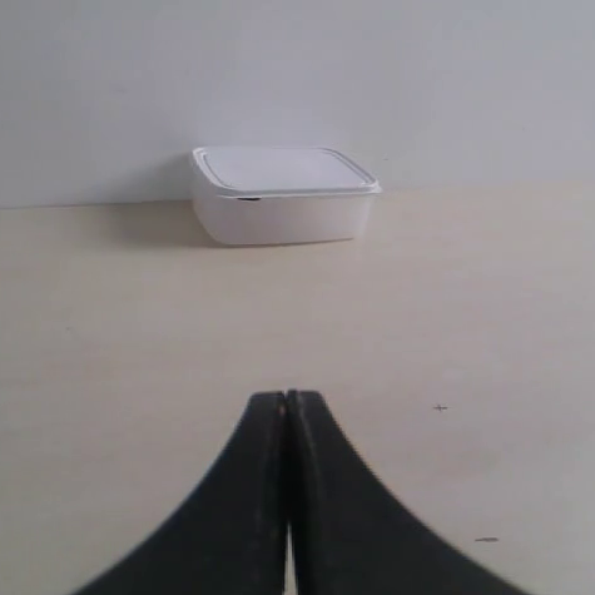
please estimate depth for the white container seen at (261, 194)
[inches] 23.1 in.
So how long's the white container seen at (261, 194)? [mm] 185 mm.
